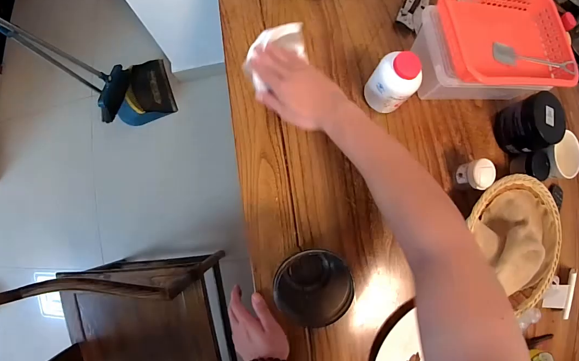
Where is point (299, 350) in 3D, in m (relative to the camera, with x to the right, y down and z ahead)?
(0.024, 0.285, 0.508)

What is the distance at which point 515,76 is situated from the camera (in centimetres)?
39.8

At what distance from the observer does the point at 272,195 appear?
520mm

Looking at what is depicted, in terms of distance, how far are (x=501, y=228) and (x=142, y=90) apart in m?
1.35

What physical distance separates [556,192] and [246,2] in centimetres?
71.9

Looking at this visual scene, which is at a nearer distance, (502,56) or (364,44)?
(502,56)

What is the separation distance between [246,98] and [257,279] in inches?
11.42

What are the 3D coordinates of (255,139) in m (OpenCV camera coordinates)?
(-0.054, -0.065, 0.526)

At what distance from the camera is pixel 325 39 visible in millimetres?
544

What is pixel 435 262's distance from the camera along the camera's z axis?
30.2 centimetres

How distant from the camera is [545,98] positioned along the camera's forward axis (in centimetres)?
42.0

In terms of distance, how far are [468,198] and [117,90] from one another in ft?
3.80

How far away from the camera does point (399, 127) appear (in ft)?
1.77

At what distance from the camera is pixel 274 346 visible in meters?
0.47

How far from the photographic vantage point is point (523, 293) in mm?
476

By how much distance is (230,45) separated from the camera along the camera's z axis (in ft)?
1.76

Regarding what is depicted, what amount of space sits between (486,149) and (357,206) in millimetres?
273

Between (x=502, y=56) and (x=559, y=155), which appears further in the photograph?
(x=559, y=155)

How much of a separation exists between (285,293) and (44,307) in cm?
557.2

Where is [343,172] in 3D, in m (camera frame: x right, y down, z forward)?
(0.086, -0.013, 0.528)
